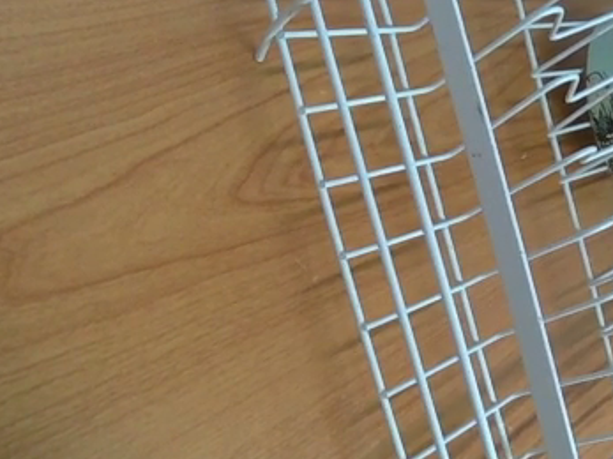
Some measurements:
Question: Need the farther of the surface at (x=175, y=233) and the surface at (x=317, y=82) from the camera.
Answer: surface at (x=317, y=82)

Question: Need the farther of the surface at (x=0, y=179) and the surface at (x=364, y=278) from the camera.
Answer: surface at (x=364, y=278)

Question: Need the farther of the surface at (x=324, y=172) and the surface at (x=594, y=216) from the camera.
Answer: surface at (x=594, y=216)

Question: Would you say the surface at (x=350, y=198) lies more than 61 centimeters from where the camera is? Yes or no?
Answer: No

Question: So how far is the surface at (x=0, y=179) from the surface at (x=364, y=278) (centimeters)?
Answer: 15.0

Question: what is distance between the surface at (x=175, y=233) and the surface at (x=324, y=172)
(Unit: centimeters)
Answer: 7.5

